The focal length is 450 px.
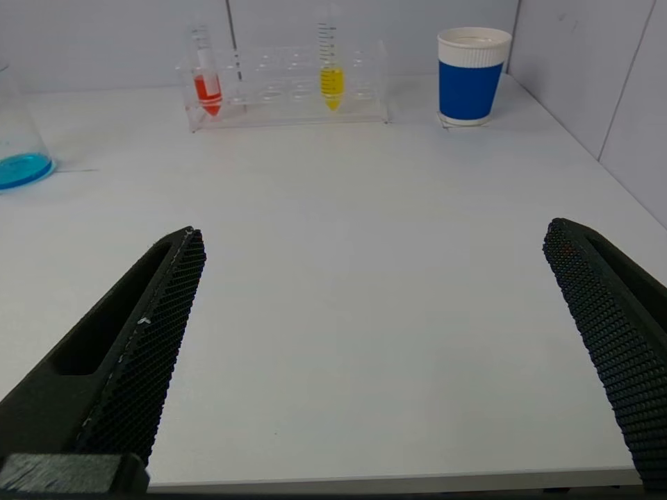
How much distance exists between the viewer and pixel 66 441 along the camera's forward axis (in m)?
0.065

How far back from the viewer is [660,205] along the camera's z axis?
1.171 feet

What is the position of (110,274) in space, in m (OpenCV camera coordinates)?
(-0.165, 0.018, 0.337)

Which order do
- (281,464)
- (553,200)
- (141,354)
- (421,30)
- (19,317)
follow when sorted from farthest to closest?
(421,30), (553,200), (19,317), (281,464), (141,354)

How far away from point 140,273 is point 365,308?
0.207 metres

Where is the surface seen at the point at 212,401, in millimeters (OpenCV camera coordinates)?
(-66, 83, 247)

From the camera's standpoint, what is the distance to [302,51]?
64.7cm

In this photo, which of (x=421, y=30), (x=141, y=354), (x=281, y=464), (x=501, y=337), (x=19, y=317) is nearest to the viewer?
(x=141, y=354)

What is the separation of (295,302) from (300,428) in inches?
3.69

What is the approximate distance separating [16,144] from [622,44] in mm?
571

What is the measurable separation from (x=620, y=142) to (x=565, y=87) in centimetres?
12.6

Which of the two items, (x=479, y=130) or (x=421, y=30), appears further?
(x=421, y=30)

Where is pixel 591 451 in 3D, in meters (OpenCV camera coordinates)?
(0.124, 0.097, 0.212)

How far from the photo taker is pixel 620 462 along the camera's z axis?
0.207 metres

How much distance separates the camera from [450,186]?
1.363ft

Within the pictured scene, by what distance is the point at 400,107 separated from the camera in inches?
22.54

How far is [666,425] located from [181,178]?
44.1cm

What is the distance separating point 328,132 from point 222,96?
0.136m

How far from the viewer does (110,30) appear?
0.638m

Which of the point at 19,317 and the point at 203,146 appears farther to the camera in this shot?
the point at 203,146

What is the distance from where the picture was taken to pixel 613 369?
0.091m

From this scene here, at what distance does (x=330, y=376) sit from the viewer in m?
0.256

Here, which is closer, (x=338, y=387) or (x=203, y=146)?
(x=338, y=387)
